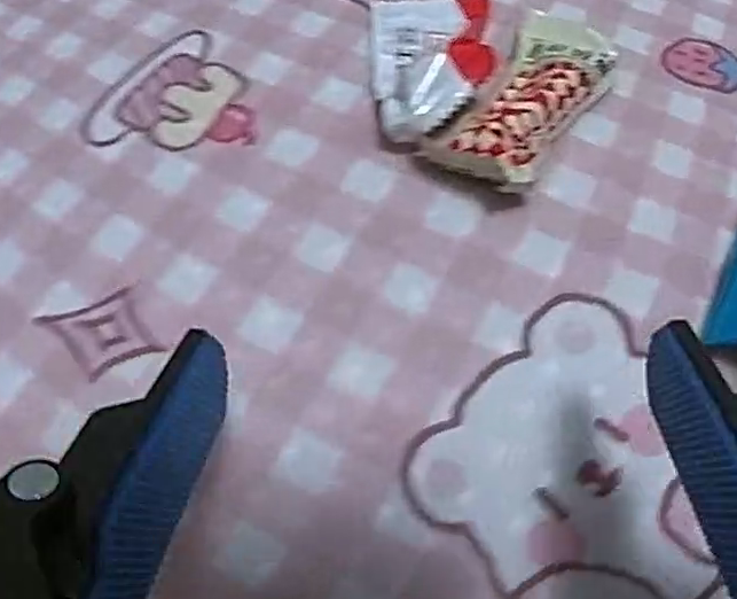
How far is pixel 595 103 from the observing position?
19.9 centimetres

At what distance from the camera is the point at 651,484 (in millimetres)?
143

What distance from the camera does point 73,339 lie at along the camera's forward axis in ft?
0.533

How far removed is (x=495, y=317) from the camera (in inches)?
6.48

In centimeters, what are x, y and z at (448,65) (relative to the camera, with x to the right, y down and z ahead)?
(2.1, -6.1, 17.9)

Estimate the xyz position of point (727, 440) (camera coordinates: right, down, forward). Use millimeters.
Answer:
(47, 21, 84)

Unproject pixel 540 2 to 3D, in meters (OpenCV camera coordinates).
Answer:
(0.059, -0.101, 0.223)

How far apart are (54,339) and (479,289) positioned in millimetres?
105

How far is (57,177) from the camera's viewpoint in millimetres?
187

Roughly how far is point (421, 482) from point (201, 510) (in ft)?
0.153

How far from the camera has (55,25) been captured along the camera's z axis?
22.2 cm

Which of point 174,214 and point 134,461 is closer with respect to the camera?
point 134,461

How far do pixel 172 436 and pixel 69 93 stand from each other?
148mm

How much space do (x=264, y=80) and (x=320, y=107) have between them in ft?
0.071

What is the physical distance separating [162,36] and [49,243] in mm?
85

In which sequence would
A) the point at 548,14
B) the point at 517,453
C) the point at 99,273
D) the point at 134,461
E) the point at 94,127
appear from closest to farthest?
the point at 134,461 → the point at 517,453 → the point at 99,273 → the point at 94,127 → the point at 548,14

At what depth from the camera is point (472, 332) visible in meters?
0.163

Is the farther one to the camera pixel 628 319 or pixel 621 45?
pixel 621 45

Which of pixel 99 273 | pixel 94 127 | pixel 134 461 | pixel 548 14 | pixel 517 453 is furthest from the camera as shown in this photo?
pixel 548 14

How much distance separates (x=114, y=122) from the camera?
0.648ft

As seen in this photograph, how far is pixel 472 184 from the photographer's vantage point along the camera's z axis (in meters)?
0.185

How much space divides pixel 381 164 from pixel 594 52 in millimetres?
75

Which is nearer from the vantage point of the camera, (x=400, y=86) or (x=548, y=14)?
(x=400, y=86)
